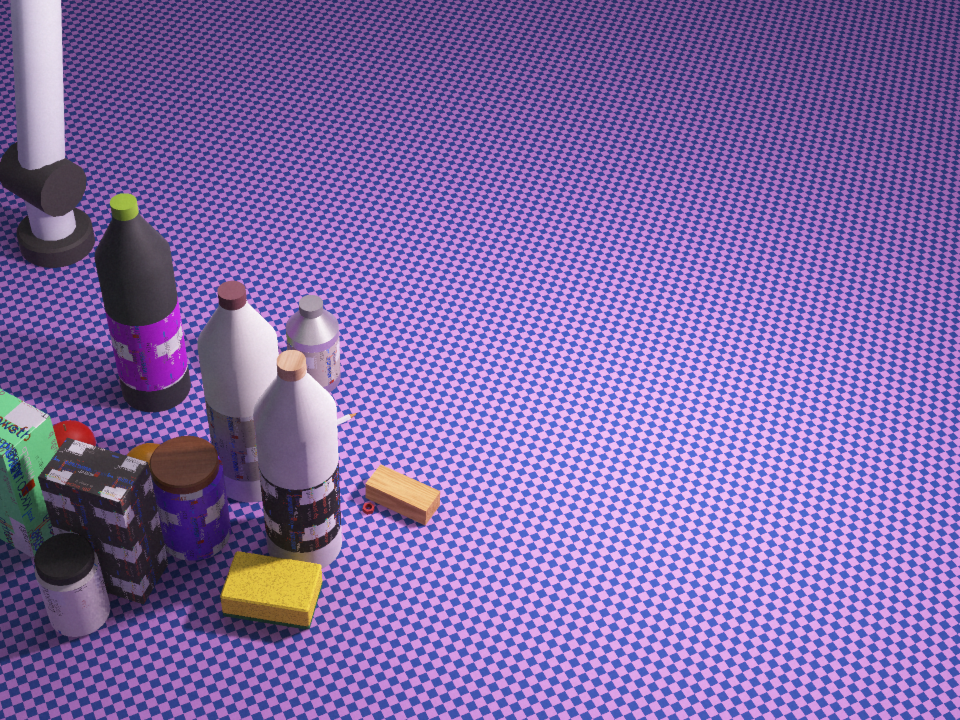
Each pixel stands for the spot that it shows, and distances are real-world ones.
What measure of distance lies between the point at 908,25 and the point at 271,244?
126.7 centimetres

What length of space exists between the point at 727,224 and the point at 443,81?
1.819 feet

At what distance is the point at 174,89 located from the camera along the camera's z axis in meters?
2.235

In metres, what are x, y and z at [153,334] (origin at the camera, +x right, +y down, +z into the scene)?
(-0.395, -0.031, 1.653)

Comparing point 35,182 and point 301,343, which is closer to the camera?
point 301,343

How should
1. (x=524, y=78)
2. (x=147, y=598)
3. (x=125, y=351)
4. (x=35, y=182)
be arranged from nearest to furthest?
1. (x=147, y=598)
2. (x=125, y=351)
3. (x=35, y=182)
4. (x=524, y=78)

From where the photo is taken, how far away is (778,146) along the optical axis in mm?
2206

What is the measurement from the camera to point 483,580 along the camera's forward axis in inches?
62.73

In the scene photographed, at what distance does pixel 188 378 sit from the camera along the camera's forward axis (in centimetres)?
176.4

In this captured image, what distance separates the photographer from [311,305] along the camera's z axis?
1.704 metres

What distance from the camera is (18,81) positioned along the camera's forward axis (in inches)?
69.24

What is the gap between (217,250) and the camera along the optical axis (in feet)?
6.457

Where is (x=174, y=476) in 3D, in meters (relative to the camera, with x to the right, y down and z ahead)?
(-0.336, 0.128, 1.503)

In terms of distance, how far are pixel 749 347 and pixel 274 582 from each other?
74.6 cm

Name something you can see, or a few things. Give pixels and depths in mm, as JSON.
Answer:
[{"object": "bottle", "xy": [236, 385], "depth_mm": 1506}]

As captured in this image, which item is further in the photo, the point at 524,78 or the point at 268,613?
the point at 524,78

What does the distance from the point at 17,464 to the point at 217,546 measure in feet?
0.811

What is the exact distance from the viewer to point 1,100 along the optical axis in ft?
7.190
